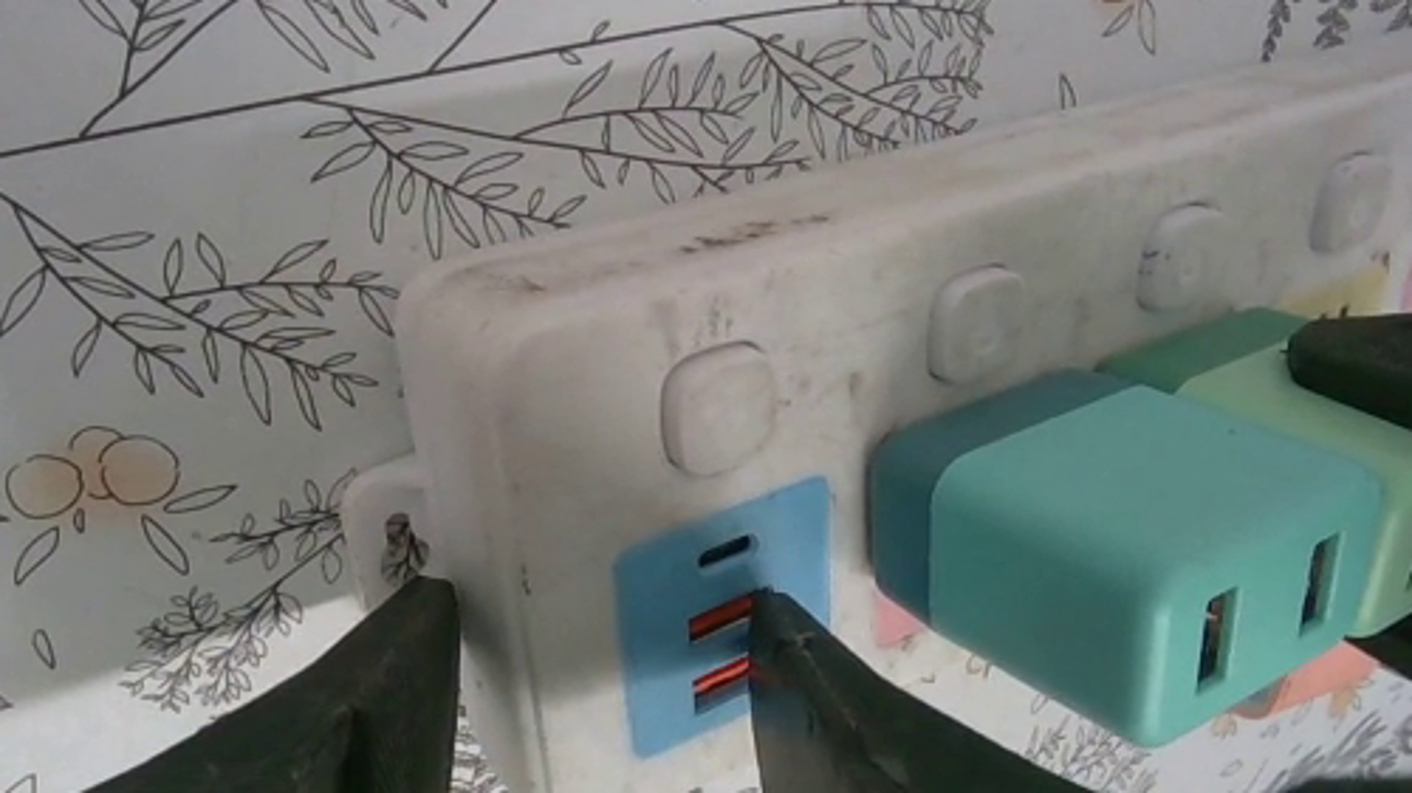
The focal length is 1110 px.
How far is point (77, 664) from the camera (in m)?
0.140
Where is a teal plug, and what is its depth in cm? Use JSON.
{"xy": [1145, 551], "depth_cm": 11.8}
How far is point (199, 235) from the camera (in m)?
0.128
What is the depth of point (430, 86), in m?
0.134
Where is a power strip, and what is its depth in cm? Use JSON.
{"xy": [662, 393], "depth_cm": 12.9}
